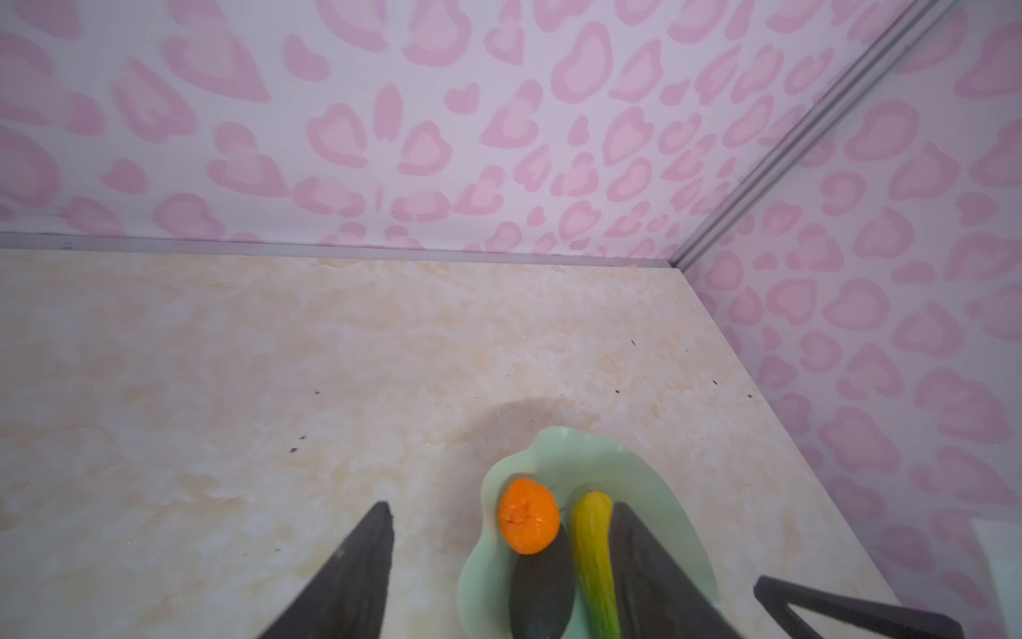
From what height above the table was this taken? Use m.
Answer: 0.352 m
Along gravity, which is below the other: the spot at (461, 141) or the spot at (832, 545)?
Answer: the spot at (832, 545)
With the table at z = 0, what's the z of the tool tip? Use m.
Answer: 0.253 m
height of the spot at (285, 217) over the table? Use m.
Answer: 0.020 m
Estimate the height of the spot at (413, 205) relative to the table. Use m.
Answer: 0.052 m
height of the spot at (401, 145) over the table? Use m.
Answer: 0.126 m
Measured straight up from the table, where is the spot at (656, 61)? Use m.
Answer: 0.270 m
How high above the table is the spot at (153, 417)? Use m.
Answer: 0.000 m
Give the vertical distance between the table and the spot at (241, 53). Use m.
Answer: 0.179 m
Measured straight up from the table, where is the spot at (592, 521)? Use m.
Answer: 0.047 m
